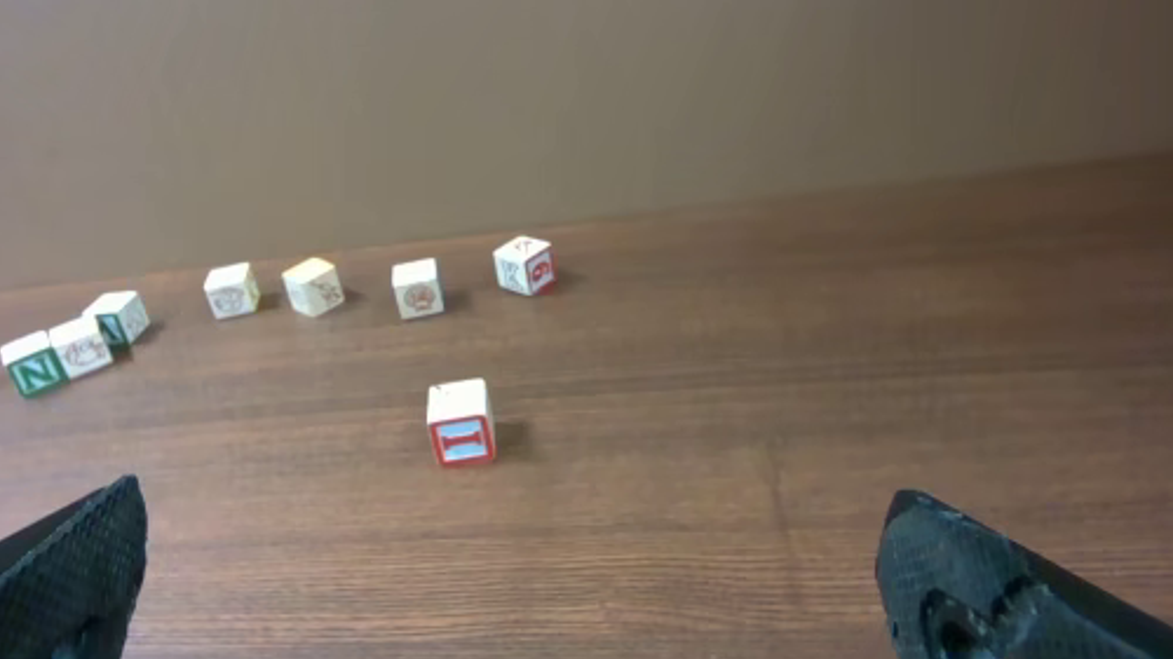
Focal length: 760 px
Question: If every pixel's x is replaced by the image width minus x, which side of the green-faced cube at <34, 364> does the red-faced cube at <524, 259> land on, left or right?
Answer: left

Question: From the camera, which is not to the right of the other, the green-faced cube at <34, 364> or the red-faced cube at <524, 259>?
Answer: the green-faced cube

